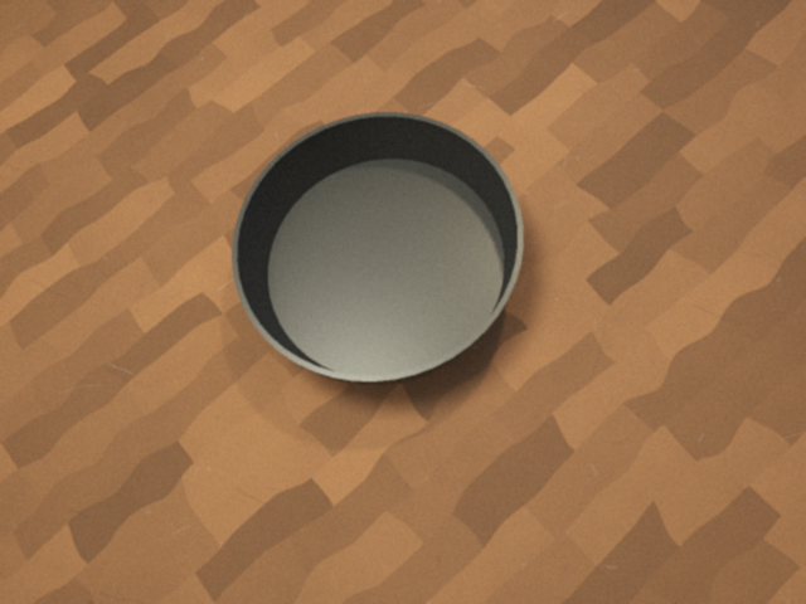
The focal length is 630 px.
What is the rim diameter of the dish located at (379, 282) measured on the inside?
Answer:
about 0.108 m
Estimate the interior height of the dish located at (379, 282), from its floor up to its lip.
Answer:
about 0.026 m
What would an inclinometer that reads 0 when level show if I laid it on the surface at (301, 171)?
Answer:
about 80°
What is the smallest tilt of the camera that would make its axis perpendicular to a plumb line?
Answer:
about 70°
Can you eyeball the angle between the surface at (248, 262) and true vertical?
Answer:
about 8°
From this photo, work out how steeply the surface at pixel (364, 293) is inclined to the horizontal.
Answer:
about 0°
